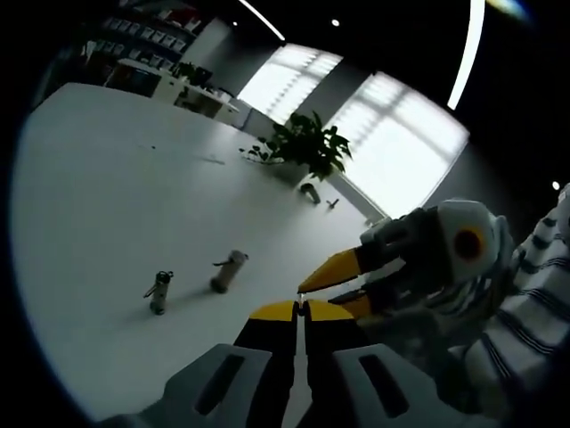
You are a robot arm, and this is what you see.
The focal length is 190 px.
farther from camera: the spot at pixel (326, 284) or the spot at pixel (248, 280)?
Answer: The spot at pixel (248, 280) is further away.
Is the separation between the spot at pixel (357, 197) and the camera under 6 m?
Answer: Yep.
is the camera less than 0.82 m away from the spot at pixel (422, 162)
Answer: Nope.
